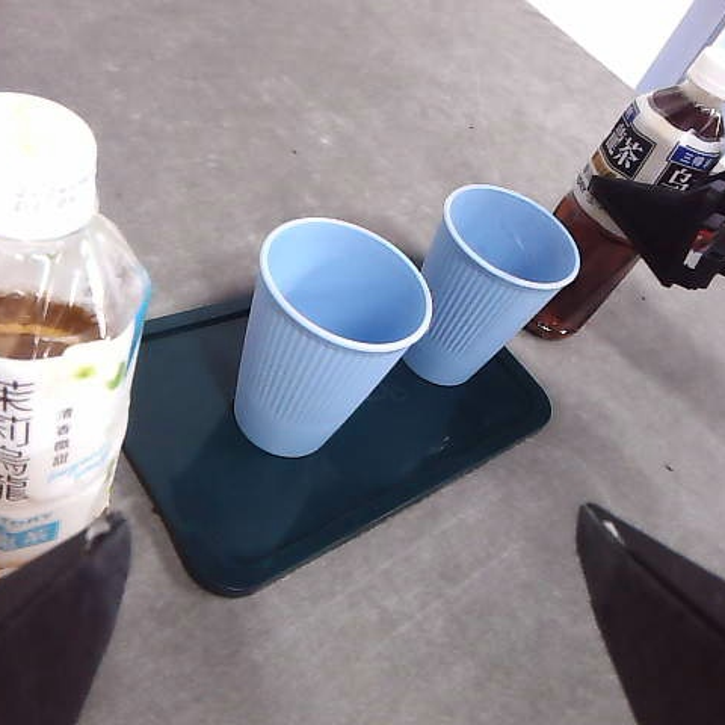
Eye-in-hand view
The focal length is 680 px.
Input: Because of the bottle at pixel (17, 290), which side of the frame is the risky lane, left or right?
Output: left
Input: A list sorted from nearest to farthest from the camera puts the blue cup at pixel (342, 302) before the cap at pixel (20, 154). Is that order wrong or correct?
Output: wrong
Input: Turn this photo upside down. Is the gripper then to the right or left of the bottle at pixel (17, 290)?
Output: left
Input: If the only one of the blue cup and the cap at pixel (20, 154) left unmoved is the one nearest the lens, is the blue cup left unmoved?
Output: no
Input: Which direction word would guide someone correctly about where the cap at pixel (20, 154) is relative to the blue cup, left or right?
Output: left
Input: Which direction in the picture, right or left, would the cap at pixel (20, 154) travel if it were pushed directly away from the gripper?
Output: left
